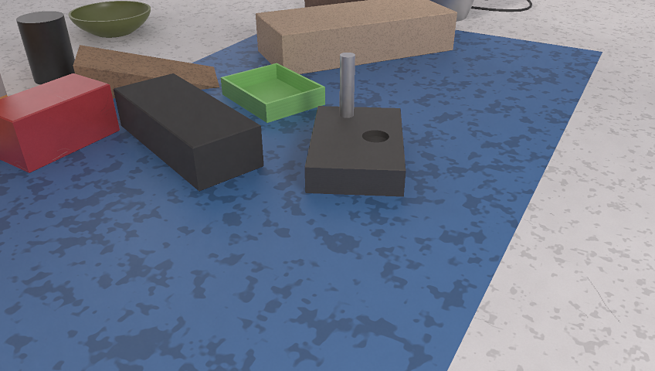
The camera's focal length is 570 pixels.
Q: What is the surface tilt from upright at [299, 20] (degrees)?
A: 90°
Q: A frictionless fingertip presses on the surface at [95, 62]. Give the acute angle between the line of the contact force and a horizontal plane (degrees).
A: 75°
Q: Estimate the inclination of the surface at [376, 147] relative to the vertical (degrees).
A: 90°
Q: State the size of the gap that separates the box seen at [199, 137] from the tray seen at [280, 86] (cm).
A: 4.1 cm
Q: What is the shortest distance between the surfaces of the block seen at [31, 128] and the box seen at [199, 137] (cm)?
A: 0.4 cm
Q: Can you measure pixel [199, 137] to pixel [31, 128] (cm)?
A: 11.7 cm
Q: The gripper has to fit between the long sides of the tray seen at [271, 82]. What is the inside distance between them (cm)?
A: 5.4 cm
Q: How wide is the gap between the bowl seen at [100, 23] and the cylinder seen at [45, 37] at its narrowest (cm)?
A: 7.9 cm
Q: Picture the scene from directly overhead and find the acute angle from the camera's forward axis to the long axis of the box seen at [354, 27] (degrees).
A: 67°
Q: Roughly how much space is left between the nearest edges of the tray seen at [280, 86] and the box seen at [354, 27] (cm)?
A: 0.8 cm
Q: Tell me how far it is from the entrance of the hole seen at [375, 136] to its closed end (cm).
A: 0.4 cm
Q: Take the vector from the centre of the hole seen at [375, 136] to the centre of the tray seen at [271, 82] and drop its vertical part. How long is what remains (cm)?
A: 13.5 cm
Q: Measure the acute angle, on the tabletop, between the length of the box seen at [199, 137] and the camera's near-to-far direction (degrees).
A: 40°
